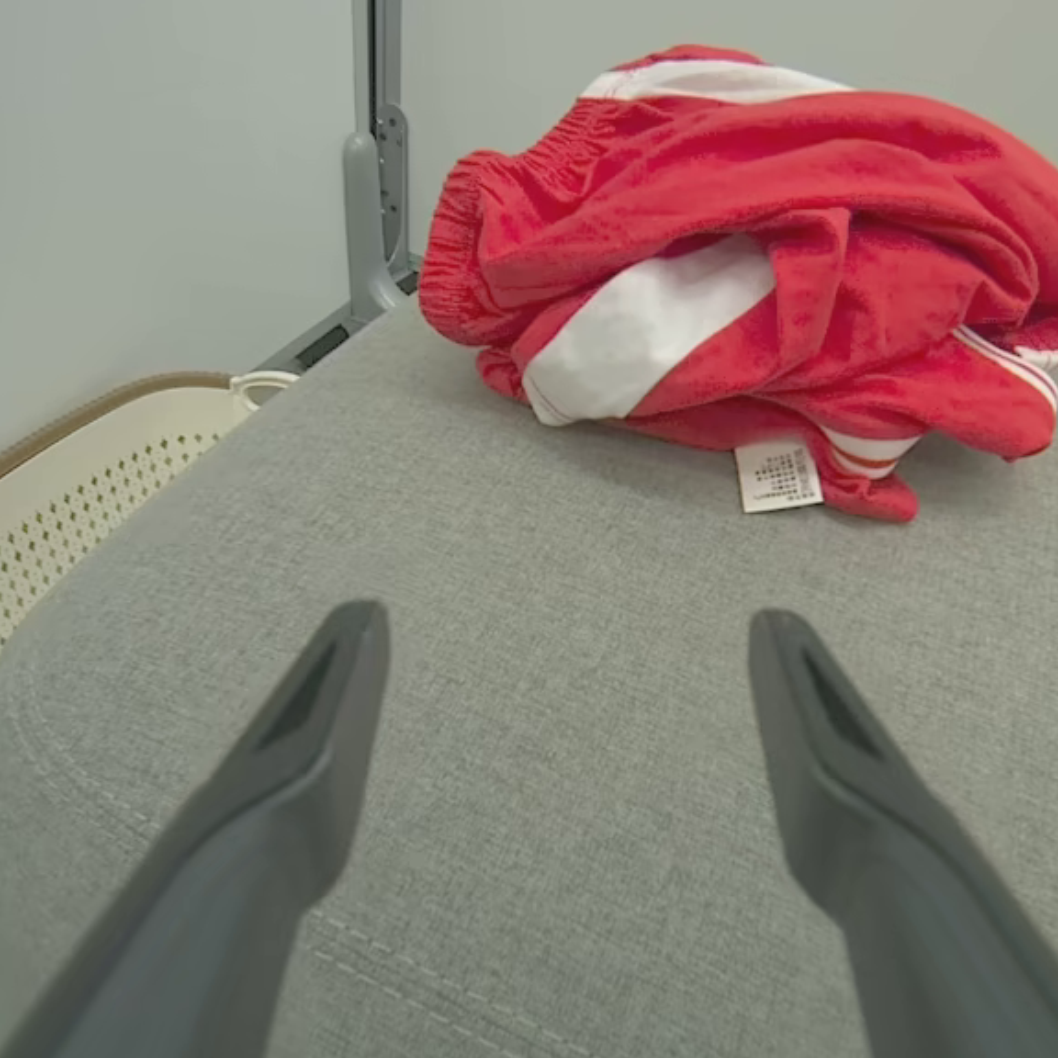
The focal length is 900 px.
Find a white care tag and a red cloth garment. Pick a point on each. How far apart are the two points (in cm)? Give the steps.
White care tag: pixel (774, 463), depth ~ 30.9 cm
Red cloth garment: pixel (774, 256), depth ~ 26.5 cm
Gap across the image ~ 5.7 cm
Depth gap = 30.9 - 26.5 = 4.4 cm
Distance = sqrt(gap across the image**2 + depth gap**2) = sqrt(5.7**2 + 4.4**2) = 7.2 cm
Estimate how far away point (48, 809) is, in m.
0.25
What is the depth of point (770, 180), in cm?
26.6
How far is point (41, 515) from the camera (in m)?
0.60
